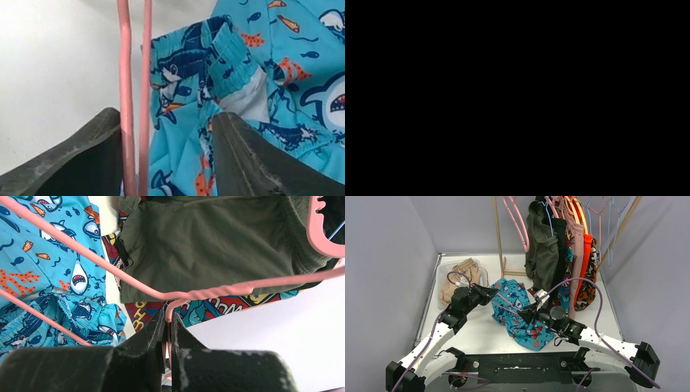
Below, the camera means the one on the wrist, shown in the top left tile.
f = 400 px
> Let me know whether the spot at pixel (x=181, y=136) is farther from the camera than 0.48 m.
no
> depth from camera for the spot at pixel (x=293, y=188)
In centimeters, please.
7.8 cm
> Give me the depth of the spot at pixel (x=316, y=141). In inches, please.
11.3 in
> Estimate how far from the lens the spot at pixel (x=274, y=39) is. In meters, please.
0.349 m
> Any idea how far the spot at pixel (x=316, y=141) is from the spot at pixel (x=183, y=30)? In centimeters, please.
13.5 cm
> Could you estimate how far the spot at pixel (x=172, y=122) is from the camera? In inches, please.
12.6 in
